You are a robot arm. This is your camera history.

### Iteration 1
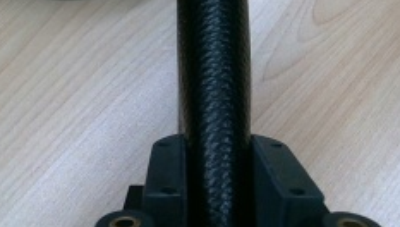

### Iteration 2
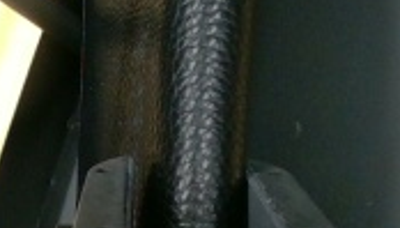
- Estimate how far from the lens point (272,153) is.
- 6.7 inches
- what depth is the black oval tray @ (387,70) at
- 6.4 inches
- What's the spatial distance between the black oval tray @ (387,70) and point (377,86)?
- 0.2 inches
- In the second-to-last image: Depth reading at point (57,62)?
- 8.1 inches
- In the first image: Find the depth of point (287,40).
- 8.3 inches
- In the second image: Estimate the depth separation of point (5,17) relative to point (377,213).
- 4.1 inches
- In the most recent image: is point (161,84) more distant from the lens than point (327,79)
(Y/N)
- N
